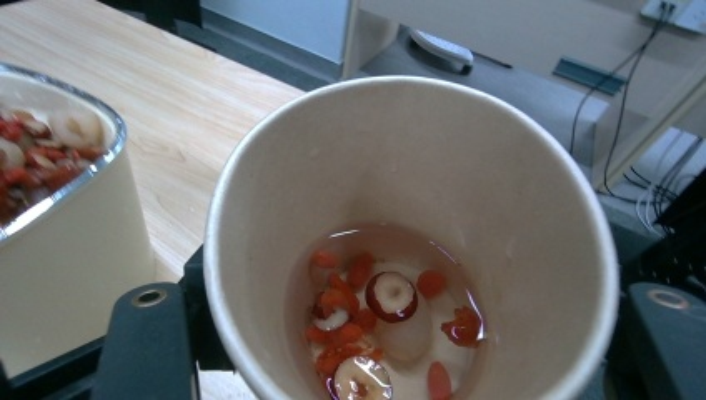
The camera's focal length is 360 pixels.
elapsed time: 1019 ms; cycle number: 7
Q1. Which sits in front relative to the camera, the surface at (42, 200) or the surface at (678, 119)?
A1. surface at (42, 200)

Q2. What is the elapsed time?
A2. 1019 ms

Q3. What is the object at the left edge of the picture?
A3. It is a cream-colored container with a shiny silver rim, filled with red and pale pieces.

Q4. i need the depth for the surface at (527, 45)
Give it in m. Roughly is fine. Digits only.
A4. 1.23

Q5. From where this photo was taken, how far away is the surface at (685, 210)? Give it in m. Roughly is fine. Digits only.
A5. 1.14

Q6. In this picture, how far from the camera is the round paper cup near (412, 234)? Give it in m. Roughly is fine. Digits only.
A6. 0.14

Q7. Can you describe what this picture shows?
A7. A gripper's dark fingers are on either side of a white cup holding some liquid with red and pale pieces in it, with another container of similar pieces on a light wooden table to the left.

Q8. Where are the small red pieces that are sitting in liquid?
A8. They are at the bottom of the round white cup.

